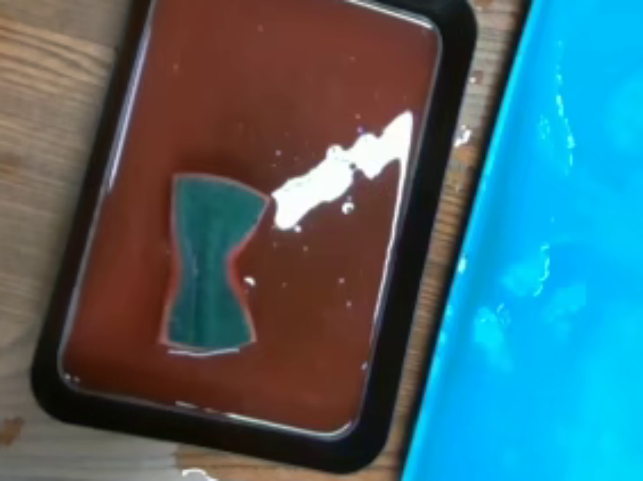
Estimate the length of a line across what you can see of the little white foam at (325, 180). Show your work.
Real size ≈ 9.1 cm
Edge pixels: (276, 209), (410, 132)
Size in the image = sqrt((410 - 276)^2 + (209 - 132)^2) = 155 px
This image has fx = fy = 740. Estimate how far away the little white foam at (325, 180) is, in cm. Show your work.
Depth = focal length * real size / size in the image = 740 * 9.1 / 155 = 43.4 cm
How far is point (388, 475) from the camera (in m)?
0.43
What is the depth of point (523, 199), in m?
0.45
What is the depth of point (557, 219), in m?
0.45
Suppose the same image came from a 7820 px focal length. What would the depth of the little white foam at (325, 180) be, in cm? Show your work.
Depth = focal length * real size / size in the image = 7820 * 9.1 / 155 = 459.1 cm
